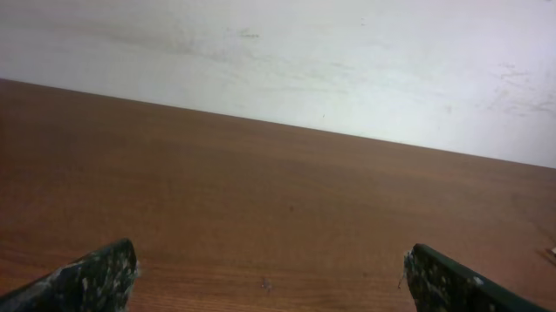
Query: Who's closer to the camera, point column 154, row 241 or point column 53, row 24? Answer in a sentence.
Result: In the comparison between point column 154, row 241 and point column 53, row 24, the closer to the camera is point column 154, row 241.
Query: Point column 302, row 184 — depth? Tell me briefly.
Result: Point column 302, row 184 is at a depth of 0.441 metres.
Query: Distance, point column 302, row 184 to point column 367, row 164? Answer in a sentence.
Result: The 3D distance between point column 302, row 184 and point column 367, row 164 comes to 0.169 metres.
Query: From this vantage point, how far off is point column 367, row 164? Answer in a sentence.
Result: Point column 367, row 164 lies at roughly 0.541 metres from the camera.
